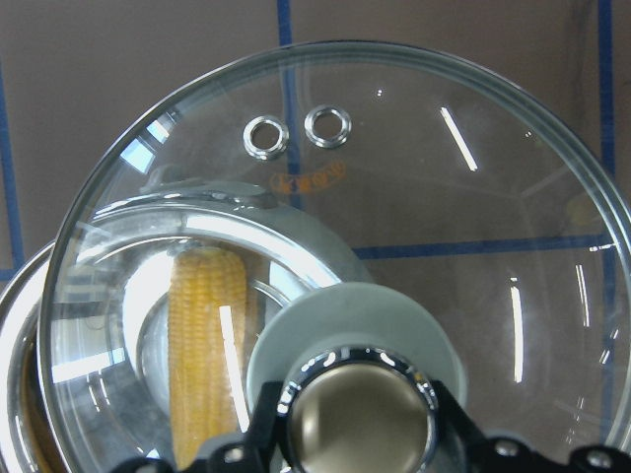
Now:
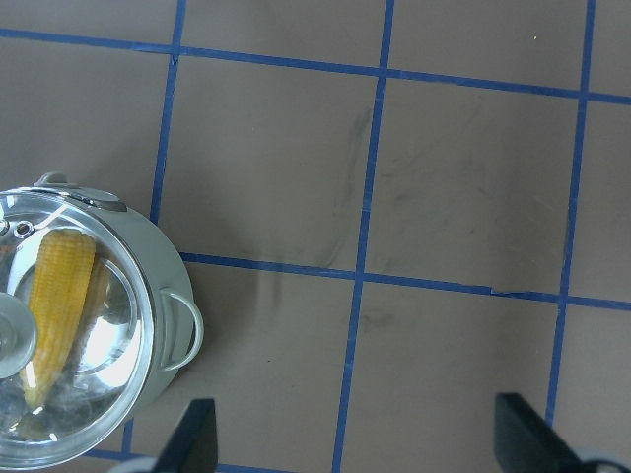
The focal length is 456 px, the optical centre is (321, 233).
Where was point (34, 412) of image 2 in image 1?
out of view
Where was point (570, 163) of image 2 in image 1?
out of view
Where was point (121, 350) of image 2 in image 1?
hidden
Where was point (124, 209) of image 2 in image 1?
[276, 202]
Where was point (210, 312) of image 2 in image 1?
hidden
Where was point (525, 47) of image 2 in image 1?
out of view
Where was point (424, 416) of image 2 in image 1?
out of view
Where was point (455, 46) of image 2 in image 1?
out of view
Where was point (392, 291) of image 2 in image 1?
out of view
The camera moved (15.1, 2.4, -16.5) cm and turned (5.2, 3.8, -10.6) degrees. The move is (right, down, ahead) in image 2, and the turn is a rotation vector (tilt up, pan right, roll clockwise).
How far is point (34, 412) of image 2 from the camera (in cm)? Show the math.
Same point in image 1: out of view, so can't triangulate
Estimated depth ≈ 42.3 cm
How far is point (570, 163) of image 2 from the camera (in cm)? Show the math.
Same point in image 1: out of view, so can't triangulate
Estimated depth ≈ 52.7 cm
